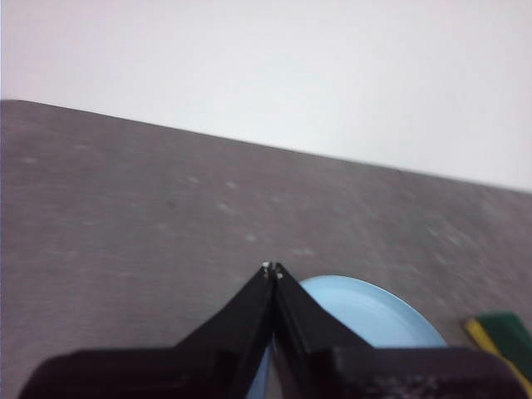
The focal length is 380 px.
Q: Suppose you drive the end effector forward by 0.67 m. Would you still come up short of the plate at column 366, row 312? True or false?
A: false
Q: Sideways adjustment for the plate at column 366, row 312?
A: Best guess: 4.6 in right.
